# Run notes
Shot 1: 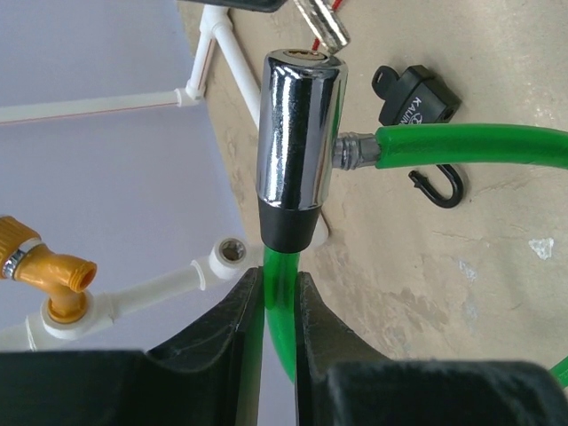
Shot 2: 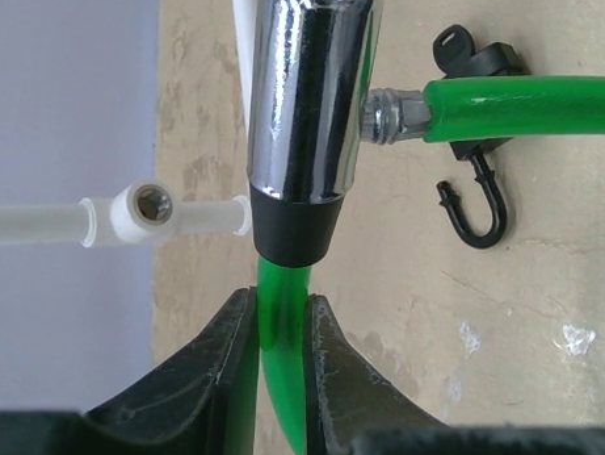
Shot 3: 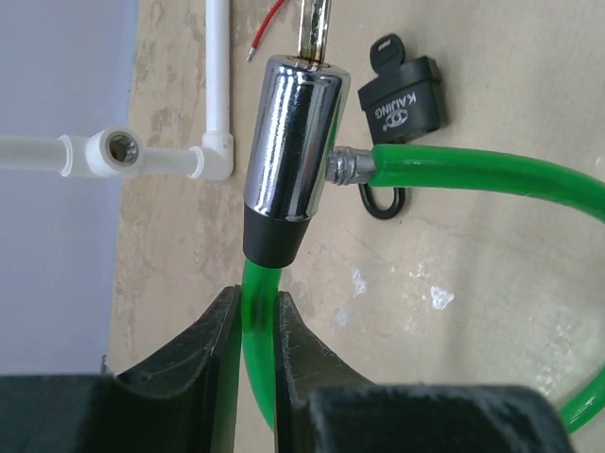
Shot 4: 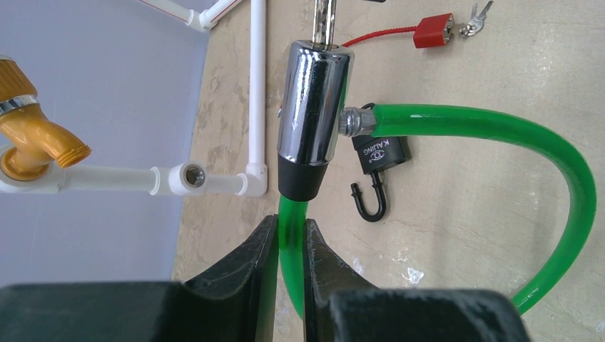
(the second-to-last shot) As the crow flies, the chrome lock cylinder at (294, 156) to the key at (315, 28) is 29 millimetres.
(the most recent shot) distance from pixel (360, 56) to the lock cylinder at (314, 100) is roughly 328 millimetres
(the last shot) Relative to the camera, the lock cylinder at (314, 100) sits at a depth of 95 millimetres.
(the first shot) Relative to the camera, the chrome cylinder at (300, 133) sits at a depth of 95 millimetres.
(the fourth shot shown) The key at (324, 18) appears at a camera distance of 90 millimetres.
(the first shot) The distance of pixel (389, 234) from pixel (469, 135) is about 295 millimetres.
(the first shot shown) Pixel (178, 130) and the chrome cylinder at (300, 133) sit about 684 millimetres from each other.
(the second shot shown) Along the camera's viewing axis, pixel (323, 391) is 83 millimetres out.
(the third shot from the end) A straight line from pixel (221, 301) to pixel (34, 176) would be 261 millimetres long.
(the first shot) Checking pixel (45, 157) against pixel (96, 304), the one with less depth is pixel (96, 304).
